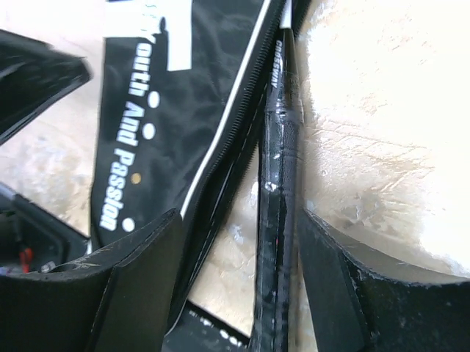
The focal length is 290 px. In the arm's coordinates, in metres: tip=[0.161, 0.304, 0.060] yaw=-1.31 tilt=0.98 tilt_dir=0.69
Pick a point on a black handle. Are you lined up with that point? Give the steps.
Black handle: pixel (280, 183)
Going straight down, the gripper lands at: (262, 209)
Error right in the picture ≈ 0.012 m
Error up in the picture ≈ 0.017 m
Picture right, in the arm's axes = (cos(yaw), sin(yaw)) = (cos(-1.31), sin(-1.31)) = (0.258, -0.966)
Picture up, in the arm's axes = (-sin(yaw), cos(yaw)) = (0.966, 0.258)
Move = error right × picture right + error up × picture up = 0.012 × (0.258, -0.966) + 0.017 × (0.966, 0.258) = (0.020, -0.007) m
Goal = tip + move = (0.161, 0.304) + (0.020, -0.007) = (0.181, 0.297) m
Distance to move = √(0.020² + (-0.007)²) = 0.021 m
Lined up (within 0.02 m)? 0.021 ≥ 0.02, so no
